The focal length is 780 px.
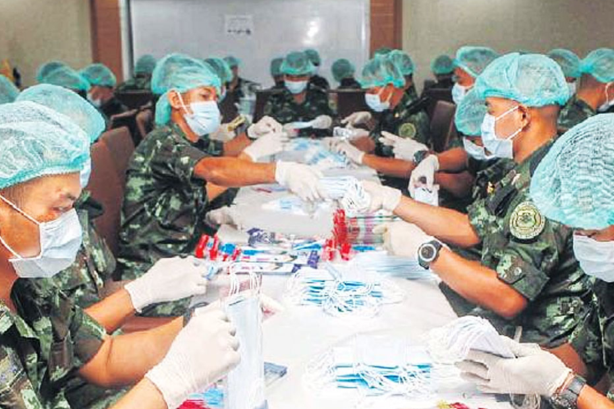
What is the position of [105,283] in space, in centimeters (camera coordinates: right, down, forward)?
(-63, 25, 243)

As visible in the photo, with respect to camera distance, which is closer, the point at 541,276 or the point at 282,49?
the point at 541,276

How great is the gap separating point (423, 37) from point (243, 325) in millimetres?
8146

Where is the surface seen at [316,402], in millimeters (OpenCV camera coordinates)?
(17, 353, 1373)

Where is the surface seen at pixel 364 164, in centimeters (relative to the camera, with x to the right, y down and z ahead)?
(31, -21, 423)

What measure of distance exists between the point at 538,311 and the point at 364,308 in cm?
50

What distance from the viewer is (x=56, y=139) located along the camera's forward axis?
4.16 ft

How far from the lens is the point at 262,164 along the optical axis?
285 cm

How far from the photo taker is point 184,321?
161cm

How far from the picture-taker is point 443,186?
3.85m

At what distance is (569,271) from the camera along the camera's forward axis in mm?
1941

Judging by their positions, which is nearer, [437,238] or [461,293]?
[461,293]

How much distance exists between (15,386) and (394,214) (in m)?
1.56

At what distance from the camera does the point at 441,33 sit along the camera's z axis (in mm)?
9030

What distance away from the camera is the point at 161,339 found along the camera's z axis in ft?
5.38

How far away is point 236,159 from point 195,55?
254 inches

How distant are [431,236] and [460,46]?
7.15 meters

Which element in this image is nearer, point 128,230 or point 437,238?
point 437,238

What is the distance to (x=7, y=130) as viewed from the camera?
1243mm

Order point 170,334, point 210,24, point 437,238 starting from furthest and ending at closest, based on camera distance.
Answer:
point 210,24, point 437,238, point 170,334

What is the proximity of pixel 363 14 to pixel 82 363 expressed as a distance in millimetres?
7722

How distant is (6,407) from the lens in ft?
3.98

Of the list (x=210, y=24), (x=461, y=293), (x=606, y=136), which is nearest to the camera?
(x=606, y=136)
